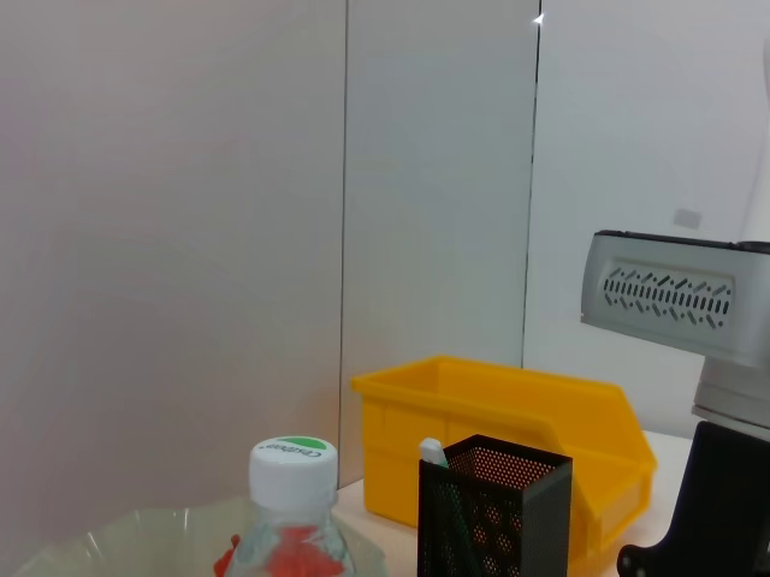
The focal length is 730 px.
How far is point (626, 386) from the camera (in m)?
0.949
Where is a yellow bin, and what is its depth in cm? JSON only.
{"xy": [448, 399], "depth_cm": 55.9}
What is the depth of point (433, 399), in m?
0.566
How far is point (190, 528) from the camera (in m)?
0.505
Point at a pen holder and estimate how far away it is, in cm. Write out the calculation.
Location: (493, 510)
Edges: (420, 505), (569, 508)
Size in pixels = √((569 − 420)² + (508 − 505)²) = 149 px
Real size ≈ 9.4 cm
Depth = focal length × real size ÷ size in pixels = 730 × 9.4 ÷ 149 = 46.1 cm
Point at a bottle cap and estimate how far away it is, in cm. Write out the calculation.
Location: (292, 469)
Edges: (249, 474), (337, 474)
Size in pixels = 337 − 249 = 88 px
Real size ≈ 3.0 cm
Depth = focal length × real size ÷ size in pixels = 730 × 3.0 ÷ 88 = 24.9 cm
